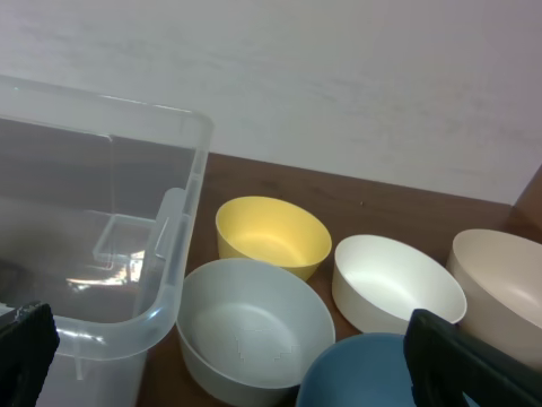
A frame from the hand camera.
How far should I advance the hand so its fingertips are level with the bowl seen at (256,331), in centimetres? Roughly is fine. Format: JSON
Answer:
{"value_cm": 16}
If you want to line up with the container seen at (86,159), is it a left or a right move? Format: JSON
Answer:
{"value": "left"}
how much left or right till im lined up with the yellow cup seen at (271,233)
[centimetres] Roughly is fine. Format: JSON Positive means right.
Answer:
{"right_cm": 5}
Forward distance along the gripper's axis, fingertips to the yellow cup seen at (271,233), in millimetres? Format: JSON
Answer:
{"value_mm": 297}
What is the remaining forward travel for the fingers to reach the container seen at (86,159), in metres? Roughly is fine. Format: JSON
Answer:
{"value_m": 0.27}
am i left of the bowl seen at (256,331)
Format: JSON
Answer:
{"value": true}
